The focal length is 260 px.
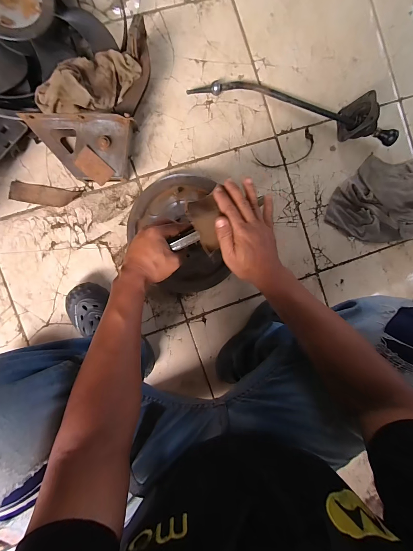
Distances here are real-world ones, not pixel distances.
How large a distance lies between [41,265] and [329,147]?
84.8 cm

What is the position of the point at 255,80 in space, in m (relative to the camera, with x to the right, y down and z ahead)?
(0.134, -0.530, 0.713)

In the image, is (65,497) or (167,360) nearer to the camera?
(65,497)

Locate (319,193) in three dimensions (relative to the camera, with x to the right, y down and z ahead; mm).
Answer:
(324, -236, 749)

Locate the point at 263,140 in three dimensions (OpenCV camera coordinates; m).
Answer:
(0.159, -0.377, 0.729)

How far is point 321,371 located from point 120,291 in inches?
11.74

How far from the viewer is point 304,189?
746 millimetres

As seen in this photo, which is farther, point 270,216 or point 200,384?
point 200,384

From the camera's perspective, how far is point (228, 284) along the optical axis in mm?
721

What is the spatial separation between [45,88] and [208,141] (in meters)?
0.381

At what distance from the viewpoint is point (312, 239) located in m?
0.753

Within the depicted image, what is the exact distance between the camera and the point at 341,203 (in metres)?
0.750

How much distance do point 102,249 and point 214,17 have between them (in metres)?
0.681

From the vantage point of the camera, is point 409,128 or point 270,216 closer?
point 270,216

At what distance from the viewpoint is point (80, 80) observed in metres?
0.566

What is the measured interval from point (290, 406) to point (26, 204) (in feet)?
2.431

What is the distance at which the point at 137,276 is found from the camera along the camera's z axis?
372mm

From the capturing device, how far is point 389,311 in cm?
36.4

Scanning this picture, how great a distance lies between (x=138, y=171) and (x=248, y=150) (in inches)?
12.04

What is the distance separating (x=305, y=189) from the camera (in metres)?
0.746

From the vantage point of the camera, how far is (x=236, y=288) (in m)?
0.723

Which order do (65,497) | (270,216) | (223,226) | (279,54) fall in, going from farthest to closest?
(279,54), (270,216), (223,226), (65,497)

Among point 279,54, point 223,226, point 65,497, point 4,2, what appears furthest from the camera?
point 279,54
